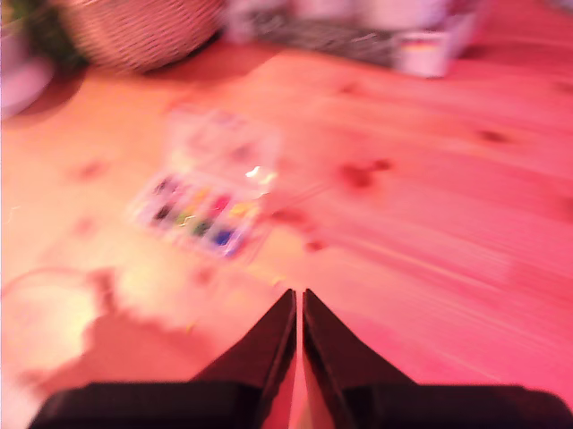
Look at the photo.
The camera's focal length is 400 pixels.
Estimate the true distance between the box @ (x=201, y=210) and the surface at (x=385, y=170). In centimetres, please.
18.0
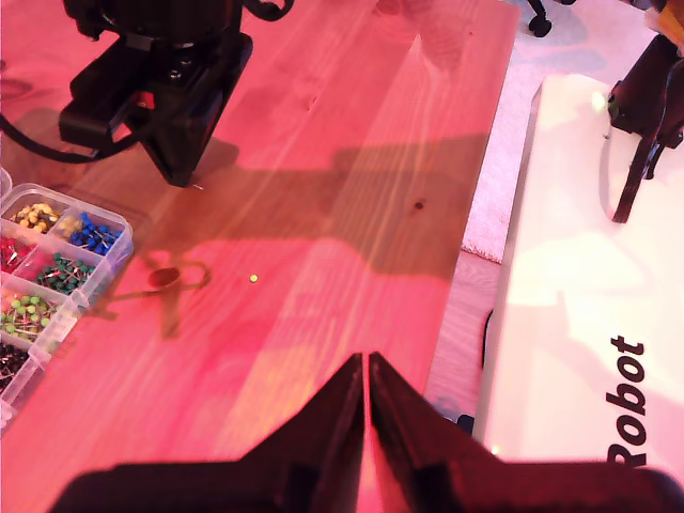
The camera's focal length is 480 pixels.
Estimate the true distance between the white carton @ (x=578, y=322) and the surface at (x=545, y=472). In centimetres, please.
24.6
